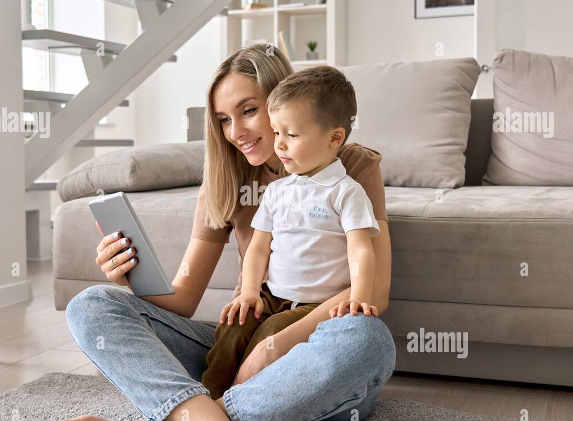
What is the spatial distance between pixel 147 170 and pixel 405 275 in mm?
888

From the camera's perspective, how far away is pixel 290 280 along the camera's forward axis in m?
1.41

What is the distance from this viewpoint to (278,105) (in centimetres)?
135

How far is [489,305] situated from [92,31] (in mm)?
3719

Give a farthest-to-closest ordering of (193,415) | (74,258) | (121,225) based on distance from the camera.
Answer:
1. (74,258)
2. (121,225)
3. (193,415)

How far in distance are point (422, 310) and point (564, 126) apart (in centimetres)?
91

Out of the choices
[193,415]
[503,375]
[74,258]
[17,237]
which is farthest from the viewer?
[17,237]

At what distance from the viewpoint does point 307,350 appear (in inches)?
48.0

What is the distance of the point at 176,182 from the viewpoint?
91.2 inches

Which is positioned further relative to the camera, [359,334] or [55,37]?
[55,37]

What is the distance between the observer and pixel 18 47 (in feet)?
9.38

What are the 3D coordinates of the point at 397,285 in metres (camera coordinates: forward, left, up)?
(1.75, -0.27, -0.18)

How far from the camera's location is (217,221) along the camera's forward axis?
152 centimetres

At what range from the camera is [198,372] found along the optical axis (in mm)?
1471

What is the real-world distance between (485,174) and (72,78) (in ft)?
10.1

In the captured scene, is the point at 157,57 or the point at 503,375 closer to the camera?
the point at 503,375

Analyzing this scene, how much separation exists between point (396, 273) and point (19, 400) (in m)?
0.93

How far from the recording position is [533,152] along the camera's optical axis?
2.27 metres

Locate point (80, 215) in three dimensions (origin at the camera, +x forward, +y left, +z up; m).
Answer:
(2.07, 0.60, -0.01)

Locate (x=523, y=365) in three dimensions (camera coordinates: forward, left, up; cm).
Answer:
(173, -57, -38)

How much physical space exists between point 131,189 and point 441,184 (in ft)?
3.16

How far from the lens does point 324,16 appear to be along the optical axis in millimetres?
5016

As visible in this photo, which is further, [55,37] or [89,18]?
[89,18]
